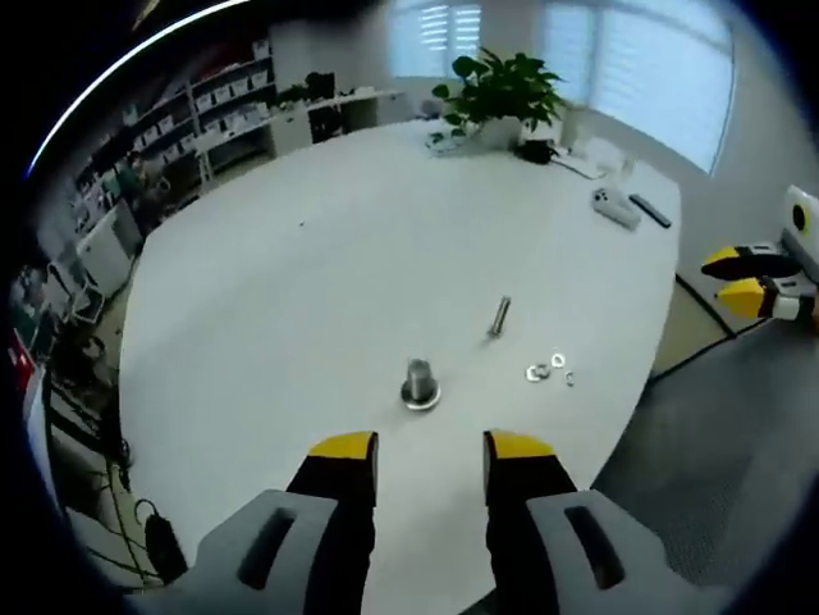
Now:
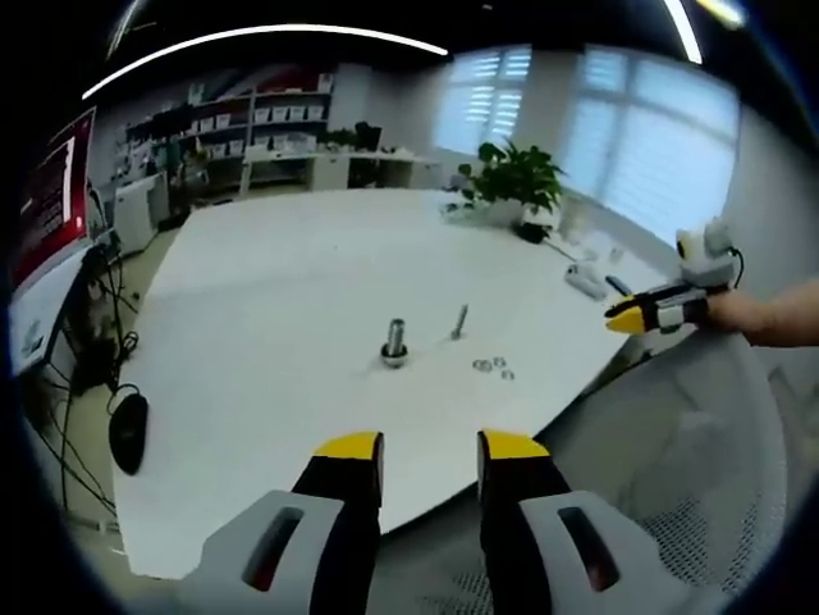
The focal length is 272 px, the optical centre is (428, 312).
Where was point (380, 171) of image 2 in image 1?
[344, 114]
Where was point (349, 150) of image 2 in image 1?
[305, 104]
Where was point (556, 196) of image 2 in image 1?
[554, 107]
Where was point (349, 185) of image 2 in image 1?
[315, 138]
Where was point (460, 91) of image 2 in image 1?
[409, 17]
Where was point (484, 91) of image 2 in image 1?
[436, 11]
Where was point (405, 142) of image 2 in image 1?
[362, 81]
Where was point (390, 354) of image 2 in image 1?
[417, 398]
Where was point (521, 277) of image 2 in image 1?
[545, 214]
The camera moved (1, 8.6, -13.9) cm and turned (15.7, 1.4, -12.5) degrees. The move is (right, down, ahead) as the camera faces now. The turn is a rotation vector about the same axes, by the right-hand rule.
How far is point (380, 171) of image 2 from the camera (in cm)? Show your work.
In image 1: (344, 114)
Lens distortion: too large to triangulate
Depth by eye: about 369.6 cm
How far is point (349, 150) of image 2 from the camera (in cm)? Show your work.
In image 1: (305, 104)
Lens distortion: too large to triangulate
Depth by eye: about 300.6 cm
